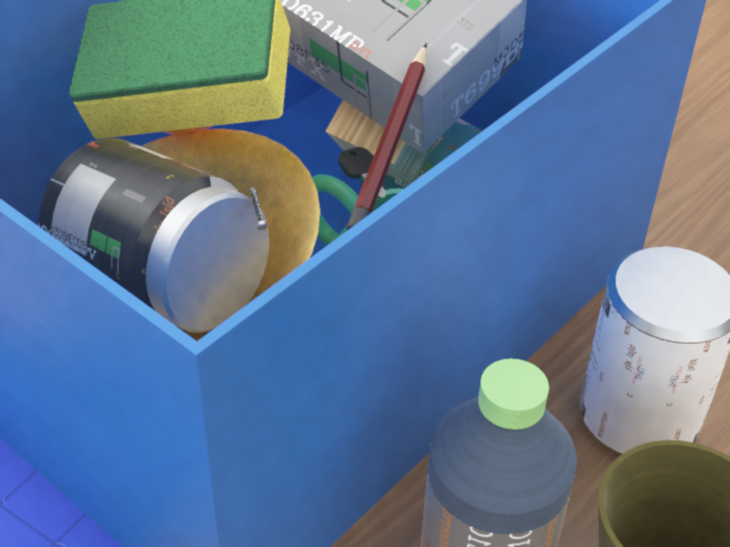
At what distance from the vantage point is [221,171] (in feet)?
2.299

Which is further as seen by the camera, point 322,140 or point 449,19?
point 322,140

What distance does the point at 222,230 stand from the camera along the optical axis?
0.594 m

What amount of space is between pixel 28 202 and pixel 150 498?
270 mm

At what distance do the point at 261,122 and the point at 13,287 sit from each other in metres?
0.394

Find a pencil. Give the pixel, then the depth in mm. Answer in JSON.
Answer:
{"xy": [389, 139], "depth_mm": 628}

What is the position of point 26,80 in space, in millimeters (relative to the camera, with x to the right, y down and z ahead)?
(-204, -117, 707)

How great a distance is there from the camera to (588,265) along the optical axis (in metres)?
0.747

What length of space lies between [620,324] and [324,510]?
0.614 feet

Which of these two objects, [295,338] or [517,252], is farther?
[517,252]

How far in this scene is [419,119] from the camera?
0.679 metres

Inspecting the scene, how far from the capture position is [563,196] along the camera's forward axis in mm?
658

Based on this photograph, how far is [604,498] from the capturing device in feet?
1.889

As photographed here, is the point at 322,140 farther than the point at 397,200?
Yes

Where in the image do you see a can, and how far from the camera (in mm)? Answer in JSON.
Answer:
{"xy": [657, 348], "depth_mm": 622}

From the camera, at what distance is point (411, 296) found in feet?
1.868

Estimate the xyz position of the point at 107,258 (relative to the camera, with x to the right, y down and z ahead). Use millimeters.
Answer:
(-131, -8, 593)

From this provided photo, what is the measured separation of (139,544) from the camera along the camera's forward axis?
2.028 feet

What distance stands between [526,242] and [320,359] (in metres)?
0.173
